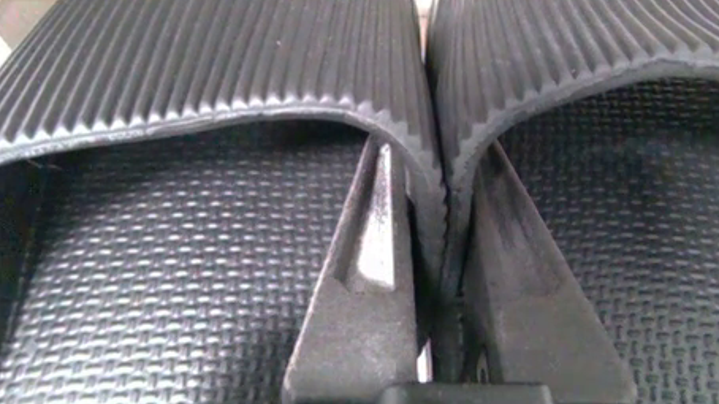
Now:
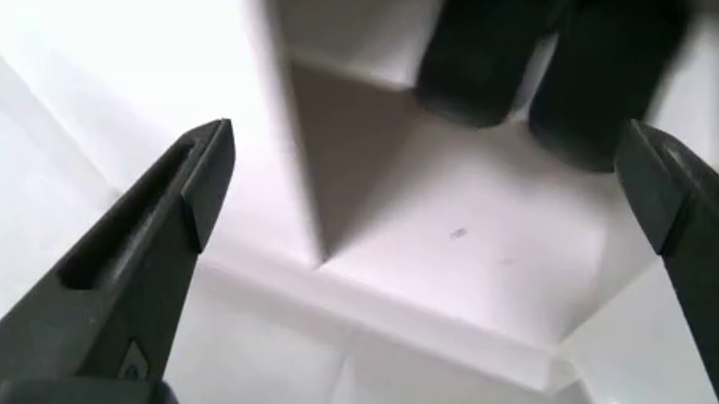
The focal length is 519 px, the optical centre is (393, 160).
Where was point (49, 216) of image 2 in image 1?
out of view
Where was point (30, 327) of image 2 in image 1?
on the gripper
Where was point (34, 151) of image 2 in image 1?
out of view
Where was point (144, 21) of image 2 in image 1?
out of view
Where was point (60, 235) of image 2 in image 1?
out of view
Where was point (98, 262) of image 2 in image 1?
on the gripper
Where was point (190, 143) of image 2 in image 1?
on the gripper
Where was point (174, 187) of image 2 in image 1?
on the gripper
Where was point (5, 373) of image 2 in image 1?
on the gripper
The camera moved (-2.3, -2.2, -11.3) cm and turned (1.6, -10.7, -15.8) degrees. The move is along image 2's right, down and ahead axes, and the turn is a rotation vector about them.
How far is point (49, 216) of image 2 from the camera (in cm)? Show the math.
Match in image 1: out of view, so can't triangulate
Depth by eye ≈ 72.2 cm
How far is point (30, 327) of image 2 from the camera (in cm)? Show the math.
Match in image 1: it moves with the camera, so can't triangulate
Depth by eye ≈ 7.3 cm
